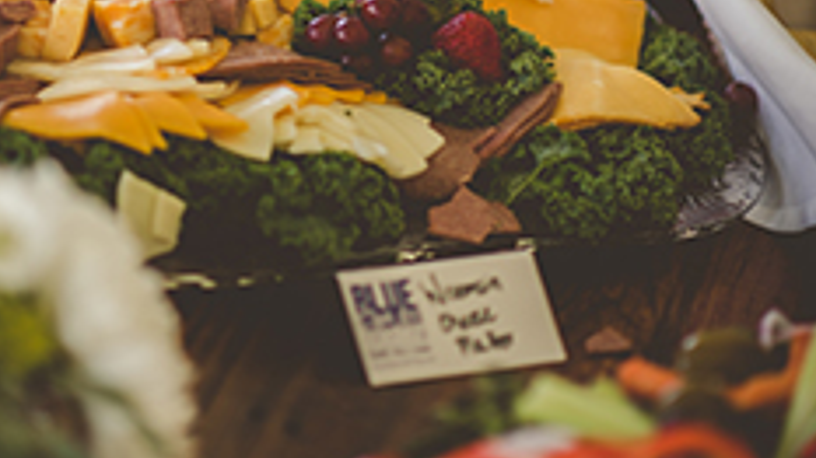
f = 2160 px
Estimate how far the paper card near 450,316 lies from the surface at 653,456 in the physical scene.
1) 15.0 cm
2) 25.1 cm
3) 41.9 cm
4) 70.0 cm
1)
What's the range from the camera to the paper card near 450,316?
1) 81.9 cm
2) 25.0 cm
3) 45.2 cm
1)
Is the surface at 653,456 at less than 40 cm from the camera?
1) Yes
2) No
2)
